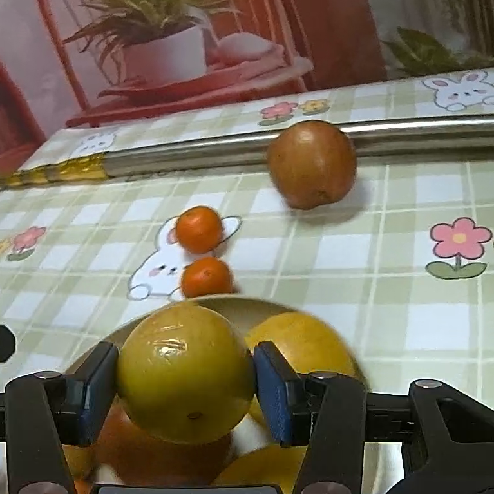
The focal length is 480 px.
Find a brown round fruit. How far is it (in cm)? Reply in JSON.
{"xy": [313, 164], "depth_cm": 32.7}
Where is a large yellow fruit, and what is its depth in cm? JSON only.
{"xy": [184, 376], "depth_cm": 11.6}
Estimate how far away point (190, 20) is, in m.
0.70
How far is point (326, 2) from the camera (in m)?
0.62
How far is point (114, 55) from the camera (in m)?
0.78
